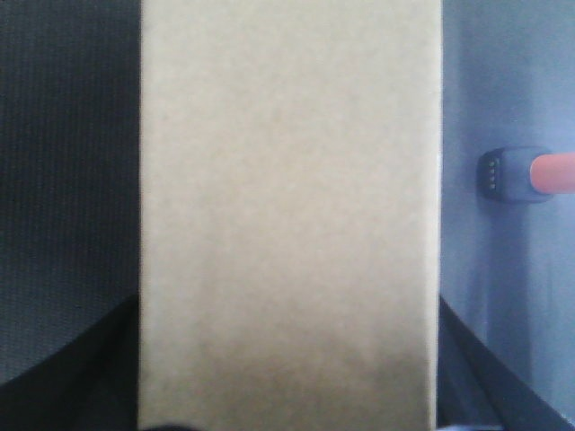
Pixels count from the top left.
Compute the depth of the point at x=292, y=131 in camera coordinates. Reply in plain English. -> The image puts the point at x=292, y=131 at a depth of 3.1 inches.
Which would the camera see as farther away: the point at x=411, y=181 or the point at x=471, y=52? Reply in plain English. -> Checking the point at x=411, y=181 against the point at x=471, y=52, the farther from the camera turns out to be the point at x=471, y=52.
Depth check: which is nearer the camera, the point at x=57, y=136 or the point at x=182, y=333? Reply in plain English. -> Of the point at x=57, y=136 and the point at x=182, y=333, nearest the camera position is the point at x=182, y=333.
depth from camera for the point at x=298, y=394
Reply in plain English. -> From the lens, the point at x=298, y=394 is about 2.9 inches away.
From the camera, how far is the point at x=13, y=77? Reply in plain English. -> The image puts the point at x=13, y=77 at a depth of 7.4 inches.
